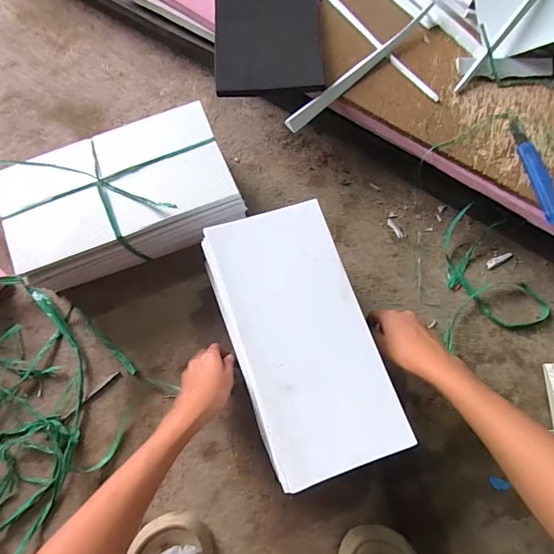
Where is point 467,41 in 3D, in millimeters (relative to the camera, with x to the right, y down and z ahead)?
(280, -347, 577)

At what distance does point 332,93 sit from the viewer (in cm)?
54.6

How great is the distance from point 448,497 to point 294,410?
270 millimetres

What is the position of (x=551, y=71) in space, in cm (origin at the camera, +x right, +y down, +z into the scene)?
(38.6, -28.9, 55.2)

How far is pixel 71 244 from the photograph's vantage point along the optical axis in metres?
0.455

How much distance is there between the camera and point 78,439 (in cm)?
49.1

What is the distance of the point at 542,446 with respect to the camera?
28.8 cm

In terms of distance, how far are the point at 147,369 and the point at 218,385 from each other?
161 millimetres

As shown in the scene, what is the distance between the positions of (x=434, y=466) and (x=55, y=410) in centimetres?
51.4

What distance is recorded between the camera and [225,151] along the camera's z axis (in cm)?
62.7

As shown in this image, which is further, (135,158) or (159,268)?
(159,268)

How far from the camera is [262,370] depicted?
0.394m

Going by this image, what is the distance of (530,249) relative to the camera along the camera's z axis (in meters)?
0.576

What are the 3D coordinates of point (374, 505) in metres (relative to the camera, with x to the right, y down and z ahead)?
(0.124, 0.291, 0.476)

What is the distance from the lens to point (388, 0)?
0.599 metres

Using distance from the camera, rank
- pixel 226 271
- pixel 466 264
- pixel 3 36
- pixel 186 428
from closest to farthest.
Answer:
pixel 186 428, pixel 226 271, pixel 466 264, pixel 3 36

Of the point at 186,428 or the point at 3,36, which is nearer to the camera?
the point at 186,428

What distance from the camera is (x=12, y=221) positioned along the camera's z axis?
0.459 meters

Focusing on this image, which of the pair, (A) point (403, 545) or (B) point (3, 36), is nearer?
(A) point (403, 545)

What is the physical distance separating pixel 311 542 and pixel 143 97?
0.725 m

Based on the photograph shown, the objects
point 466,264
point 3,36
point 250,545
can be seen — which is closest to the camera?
point 250,545

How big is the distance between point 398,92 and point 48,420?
654 mm

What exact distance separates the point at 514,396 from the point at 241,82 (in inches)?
22.43
